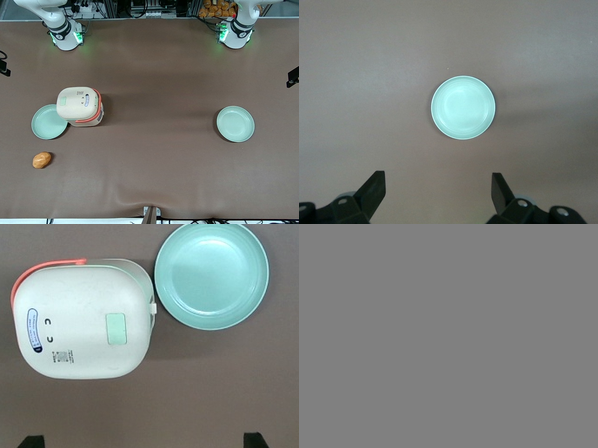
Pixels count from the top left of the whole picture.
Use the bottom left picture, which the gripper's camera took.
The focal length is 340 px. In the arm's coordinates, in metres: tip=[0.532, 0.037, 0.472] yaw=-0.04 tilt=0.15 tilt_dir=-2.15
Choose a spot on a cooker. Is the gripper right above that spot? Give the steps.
Cooker: at (83, 318)
Where the gripper would land: (184, 277)
Error right in the picture ≈ -0.131 m
Error up in the picture ≈ -0.027 m
Picture right, in the arm's axes = (cos(yaw), sin(yaw)) = (cos(-0.04), sin(-0.04)) = (0.999, -0.040)
Picture up, in the arm's axes = (-sin(yaw), cos(yaw)) = (0.040, 0.999)
Move = error right · picture right + error up · picture up = -0.131 · (0.999, -0.040) + (-0.027) · (0.040, 0.999) = (-0.132, -0.022) m
Target = tip + move = (0.532, 0.037) + (-0.132, -0.022) = (0.400, 0.015) m
Distance to move = √((-0.132)² + (-0.022)²) = 0.134 m
Lined up (within 0.02 m)? 0.134 ≥ 0.02, so no
